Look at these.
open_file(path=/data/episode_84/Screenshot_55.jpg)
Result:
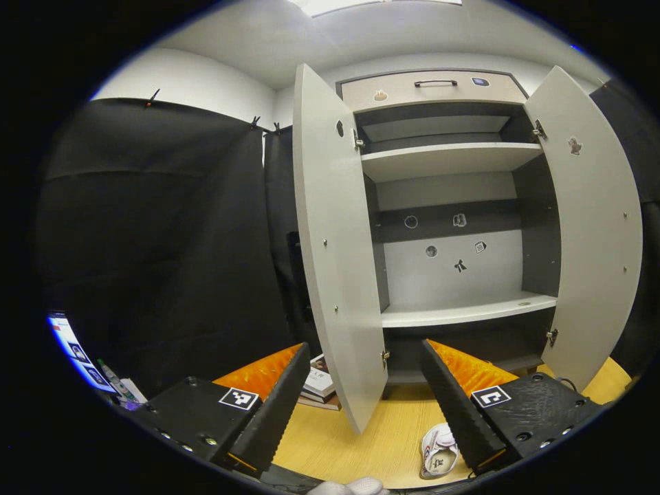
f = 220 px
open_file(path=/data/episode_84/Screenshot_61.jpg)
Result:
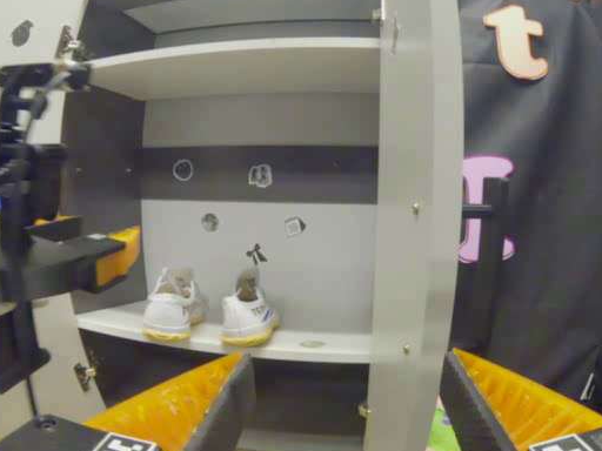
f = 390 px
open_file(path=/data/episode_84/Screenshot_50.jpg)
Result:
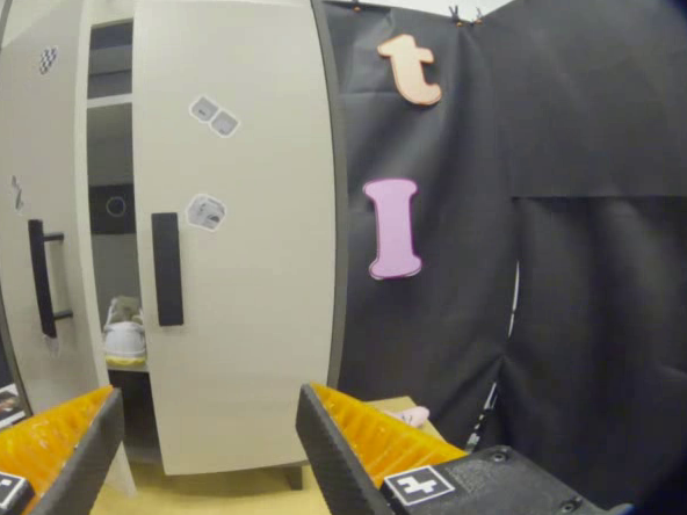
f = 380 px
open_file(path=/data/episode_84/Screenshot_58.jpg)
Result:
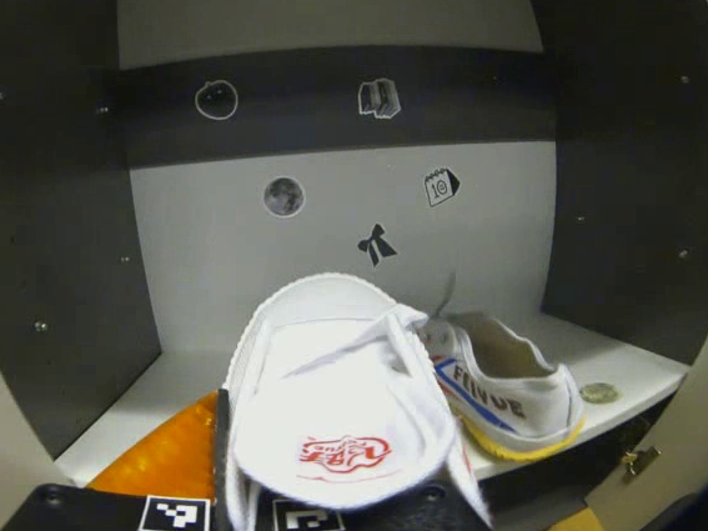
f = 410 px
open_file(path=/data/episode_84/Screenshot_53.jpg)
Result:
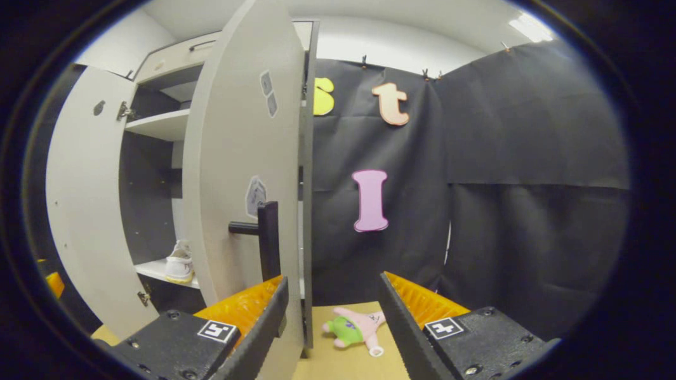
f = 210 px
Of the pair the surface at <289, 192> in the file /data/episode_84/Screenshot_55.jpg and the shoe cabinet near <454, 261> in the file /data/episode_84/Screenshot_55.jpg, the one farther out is the surface at <289, 192> in the file /data/episode_84/Screenshot_55.jpg.
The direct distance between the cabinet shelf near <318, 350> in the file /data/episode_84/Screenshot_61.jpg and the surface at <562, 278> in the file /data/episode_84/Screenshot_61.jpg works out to 79cm.
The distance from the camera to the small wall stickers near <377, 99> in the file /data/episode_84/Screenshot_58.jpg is 38cm.
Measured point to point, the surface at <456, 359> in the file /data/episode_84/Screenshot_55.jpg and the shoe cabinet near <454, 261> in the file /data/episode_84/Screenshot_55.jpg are 62cm apart.
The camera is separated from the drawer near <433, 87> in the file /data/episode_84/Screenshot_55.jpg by 41cm.
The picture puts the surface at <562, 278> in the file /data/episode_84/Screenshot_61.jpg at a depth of 86cm.
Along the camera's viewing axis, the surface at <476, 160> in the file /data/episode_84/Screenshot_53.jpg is 72cm out.
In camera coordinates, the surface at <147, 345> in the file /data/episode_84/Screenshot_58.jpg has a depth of 39cm.
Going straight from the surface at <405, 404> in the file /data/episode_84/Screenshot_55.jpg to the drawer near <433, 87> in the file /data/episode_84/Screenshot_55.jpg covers 106cm.
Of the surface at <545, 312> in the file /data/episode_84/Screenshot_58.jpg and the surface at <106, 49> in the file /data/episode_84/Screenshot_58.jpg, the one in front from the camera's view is the surface at <106, 49> in the file /data/episode_84/Screenshot_58.jpg.
